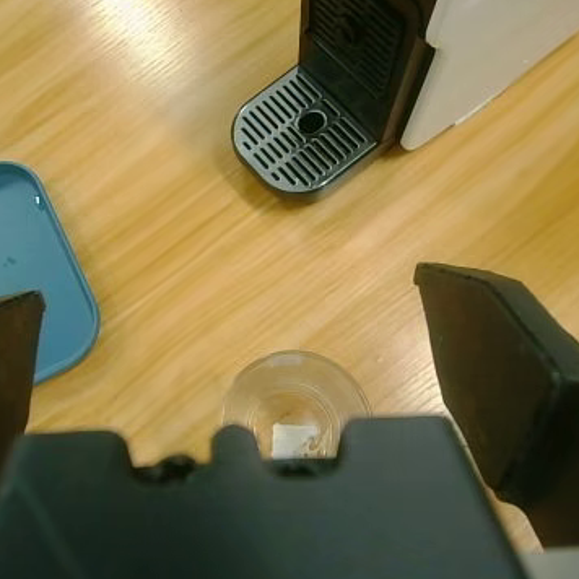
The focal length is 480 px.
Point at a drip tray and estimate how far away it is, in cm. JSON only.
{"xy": [295, 135], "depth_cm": 32.6}
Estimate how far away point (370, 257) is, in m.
0.326
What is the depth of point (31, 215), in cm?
35.5
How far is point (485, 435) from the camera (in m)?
0.092
